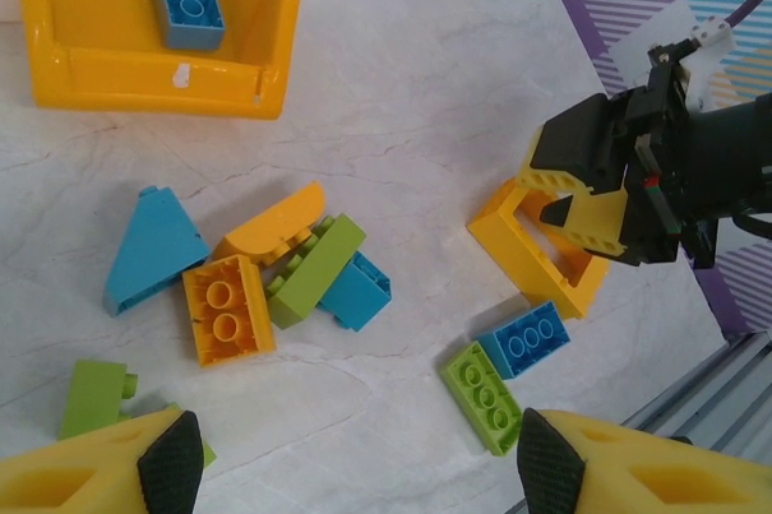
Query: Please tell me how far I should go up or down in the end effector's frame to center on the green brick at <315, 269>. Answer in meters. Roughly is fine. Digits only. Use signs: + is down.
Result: +0.05
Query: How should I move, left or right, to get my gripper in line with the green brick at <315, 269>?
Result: left
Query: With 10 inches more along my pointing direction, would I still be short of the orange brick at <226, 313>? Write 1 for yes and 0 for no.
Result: 0
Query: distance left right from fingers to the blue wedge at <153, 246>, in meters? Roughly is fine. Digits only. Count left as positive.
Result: +0.09
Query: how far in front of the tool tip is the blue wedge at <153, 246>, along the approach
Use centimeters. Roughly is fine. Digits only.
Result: 13
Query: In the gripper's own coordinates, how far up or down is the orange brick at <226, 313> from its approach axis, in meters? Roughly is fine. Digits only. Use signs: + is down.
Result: +0.06
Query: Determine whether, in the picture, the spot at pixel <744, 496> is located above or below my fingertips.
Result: below
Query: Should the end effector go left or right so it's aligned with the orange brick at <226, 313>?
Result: left
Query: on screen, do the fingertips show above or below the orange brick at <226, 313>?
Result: below
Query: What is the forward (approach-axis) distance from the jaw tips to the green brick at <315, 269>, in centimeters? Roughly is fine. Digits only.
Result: 16
